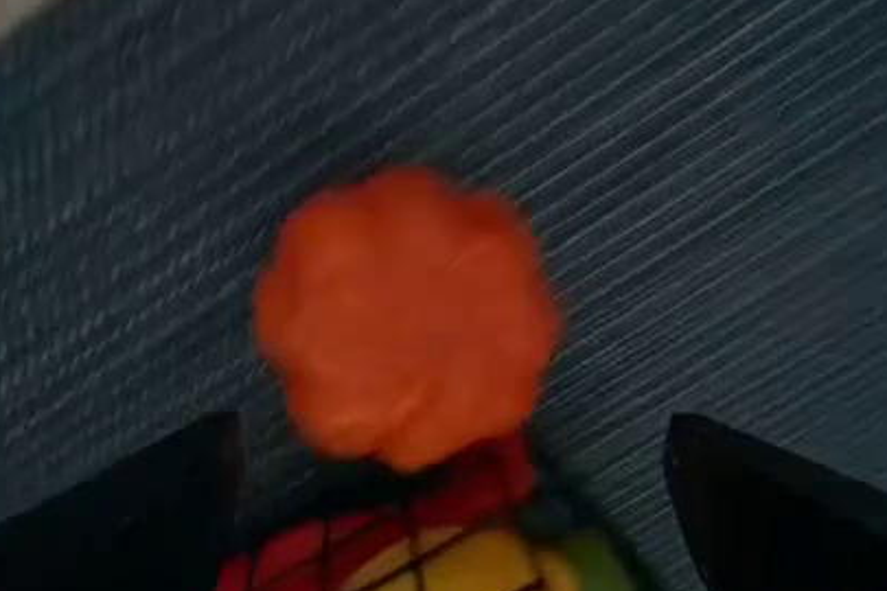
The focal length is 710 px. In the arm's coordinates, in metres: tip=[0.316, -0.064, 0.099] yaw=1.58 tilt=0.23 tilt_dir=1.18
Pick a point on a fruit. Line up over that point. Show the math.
Fruit: pixel (404, 316)
Going straight down, the gripper lands at: (387, 299)
Offset right in the image ≈ 0.004 m
Offset up in the image ≈ -0.004 m
Image right, in the arm's axes = (cos(yaw), sin(yaw)) = (cos(1.58), sin(1.58)) = (-0.009, 1.000)
Image up, in the arm's axes = (-sin(yaw), cos(yaw)) = (-1.000, -0.009)
Move = offset right * image right + offset up * image up = 0.004 * (-0.009, 1.000) + (-0.004) * (-1.000, -0.009) = (0.004, 0.004) m
New position = tip + move = (0.316, -0.064) + (0.004, 0.004) = (0.320, -0.060) m
Length of the move = sqrt(0.004^2 + 0.004^2) = 0.006 m
Lined up already (within 0.02 m)? 0.006 < 0.02, so yes
